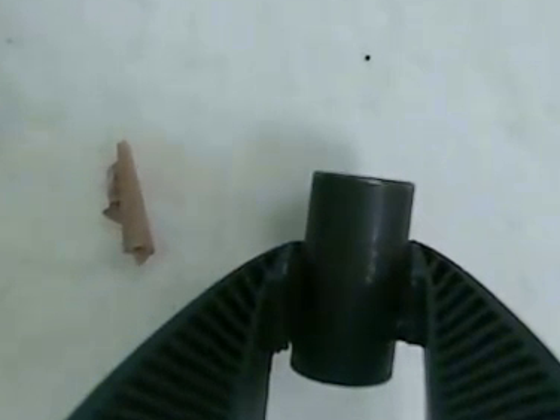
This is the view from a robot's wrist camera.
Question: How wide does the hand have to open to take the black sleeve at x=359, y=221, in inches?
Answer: 0.7 inches

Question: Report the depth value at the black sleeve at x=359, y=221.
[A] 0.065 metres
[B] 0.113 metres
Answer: B

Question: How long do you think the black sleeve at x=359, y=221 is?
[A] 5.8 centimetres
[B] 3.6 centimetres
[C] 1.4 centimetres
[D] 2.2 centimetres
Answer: B

